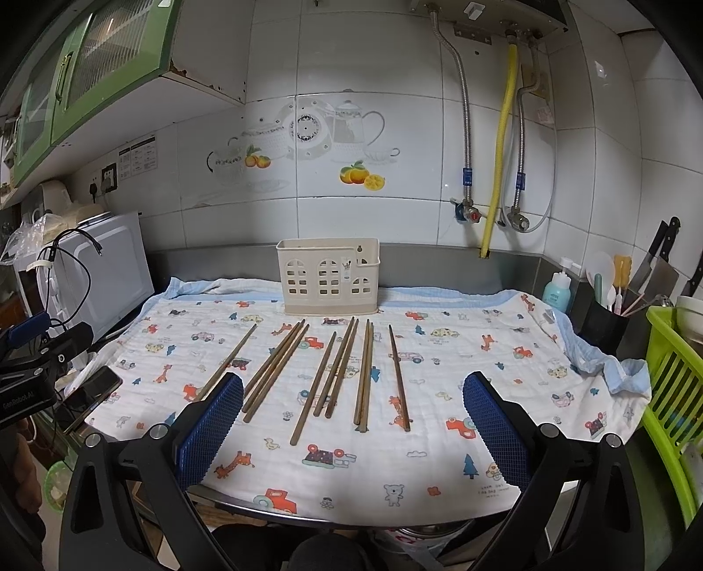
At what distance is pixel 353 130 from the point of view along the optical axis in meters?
0.509

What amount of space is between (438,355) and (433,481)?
0.738 ft

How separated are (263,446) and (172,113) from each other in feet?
2.213

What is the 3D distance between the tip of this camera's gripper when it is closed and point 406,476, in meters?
0.196

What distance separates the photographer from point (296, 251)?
18.95 inches

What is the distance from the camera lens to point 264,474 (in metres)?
0.236

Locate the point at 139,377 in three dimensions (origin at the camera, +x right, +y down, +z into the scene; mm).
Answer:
(-358, 134, 342)

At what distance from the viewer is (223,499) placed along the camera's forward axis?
0.657 feet

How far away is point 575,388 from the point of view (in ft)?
1.034

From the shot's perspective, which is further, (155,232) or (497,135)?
(155,232)

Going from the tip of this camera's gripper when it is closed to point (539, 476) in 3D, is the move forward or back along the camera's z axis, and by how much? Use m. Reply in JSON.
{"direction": "back", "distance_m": 0.083}

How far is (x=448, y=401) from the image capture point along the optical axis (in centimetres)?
33.4

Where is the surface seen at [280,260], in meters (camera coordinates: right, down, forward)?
(-0.133, -0.072, 0.496)

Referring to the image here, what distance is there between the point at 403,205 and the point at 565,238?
16.68 inches

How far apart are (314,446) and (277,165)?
22.08 inches

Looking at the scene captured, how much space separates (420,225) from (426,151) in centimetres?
17.7

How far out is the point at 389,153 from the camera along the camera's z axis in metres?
0.531

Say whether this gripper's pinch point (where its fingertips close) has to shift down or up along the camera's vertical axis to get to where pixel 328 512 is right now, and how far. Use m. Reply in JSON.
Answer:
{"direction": "down", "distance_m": 0.170}

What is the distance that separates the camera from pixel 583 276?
0.429m

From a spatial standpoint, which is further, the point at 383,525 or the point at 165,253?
the point at 165,253

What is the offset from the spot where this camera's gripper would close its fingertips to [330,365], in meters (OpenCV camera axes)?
(-0.032, 0.066, 0.278)

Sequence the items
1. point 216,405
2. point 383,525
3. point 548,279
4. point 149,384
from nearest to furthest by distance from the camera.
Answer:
point 216,405 < point 383,525 < point 149,384 < point 548,279

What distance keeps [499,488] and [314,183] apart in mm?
637

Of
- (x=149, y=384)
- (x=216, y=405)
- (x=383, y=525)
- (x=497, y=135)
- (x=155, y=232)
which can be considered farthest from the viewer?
(x=155, y=232)

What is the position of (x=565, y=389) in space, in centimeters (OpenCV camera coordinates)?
(35.0, 14.8, 31.9)

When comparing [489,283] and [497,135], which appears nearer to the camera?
[497,135]

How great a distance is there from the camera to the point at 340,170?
55.3 centimetres
